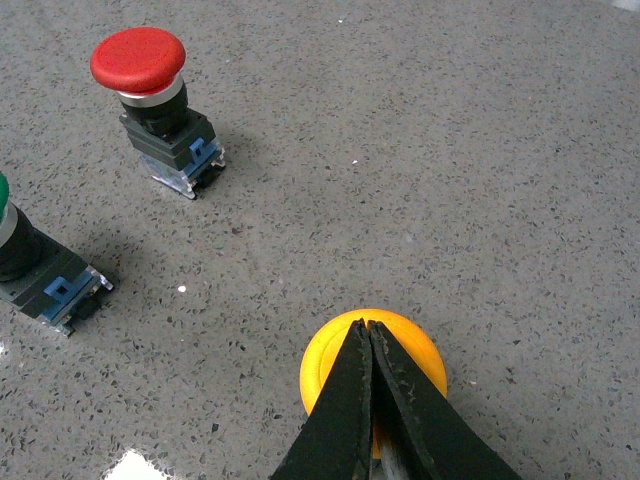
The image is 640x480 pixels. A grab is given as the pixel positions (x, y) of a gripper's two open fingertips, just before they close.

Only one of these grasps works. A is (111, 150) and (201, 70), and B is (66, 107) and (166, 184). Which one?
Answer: A

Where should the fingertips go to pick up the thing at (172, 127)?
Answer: [[95, 128], [219, 87]]

